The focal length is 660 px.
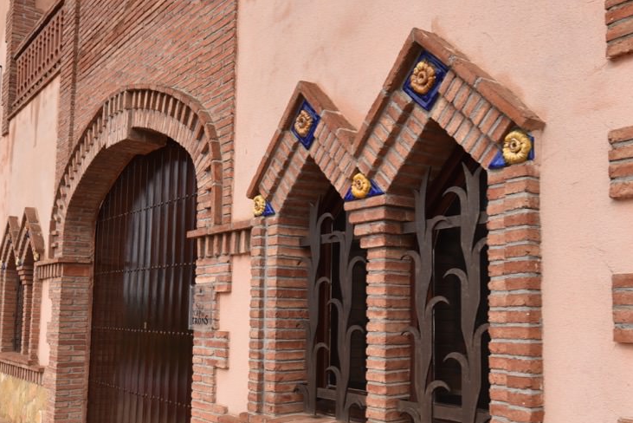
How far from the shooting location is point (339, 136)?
399cm

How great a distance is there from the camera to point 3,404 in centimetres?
997

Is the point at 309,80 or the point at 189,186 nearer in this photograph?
the point at 309,80

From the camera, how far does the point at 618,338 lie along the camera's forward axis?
2.49 meters

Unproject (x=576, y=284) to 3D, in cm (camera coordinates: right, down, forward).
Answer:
(108, 31, 270)

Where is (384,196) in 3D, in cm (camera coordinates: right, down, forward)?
(38, -8, 368)

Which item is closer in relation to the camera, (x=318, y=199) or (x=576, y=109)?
(x=576, y=109)

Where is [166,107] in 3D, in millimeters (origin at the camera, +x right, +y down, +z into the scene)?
(-1373, -940, 6162)

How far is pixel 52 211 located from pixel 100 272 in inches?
43.8

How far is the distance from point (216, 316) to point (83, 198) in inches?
149

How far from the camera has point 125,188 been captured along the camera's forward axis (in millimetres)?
7809

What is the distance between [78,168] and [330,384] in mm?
4959

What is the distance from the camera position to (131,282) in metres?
7.49

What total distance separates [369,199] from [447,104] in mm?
739

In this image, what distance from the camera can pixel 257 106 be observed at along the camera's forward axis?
16.4ft

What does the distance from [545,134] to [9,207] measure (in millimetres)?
9838

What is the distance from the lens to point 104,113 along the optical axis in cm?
736

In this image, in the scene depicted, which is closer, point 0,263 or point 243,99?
point 243,99

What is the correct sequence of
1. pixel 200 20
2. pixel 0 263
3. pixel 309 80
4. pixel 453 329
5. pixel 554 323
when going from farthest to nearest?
1. pixel 0 263
2. pixel 200 20
3. pixel 309 80
4. pixel 453 329
5. pixel 554 323

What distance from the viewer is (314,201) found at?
4541 millimetres

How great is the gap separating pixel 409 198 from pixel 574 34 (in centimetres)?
125

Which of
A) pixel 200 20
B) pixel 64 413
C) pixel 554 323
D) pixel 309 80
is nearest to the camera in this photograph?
pixel 554 323

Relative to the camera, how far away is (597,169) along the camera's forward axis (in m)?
2.68
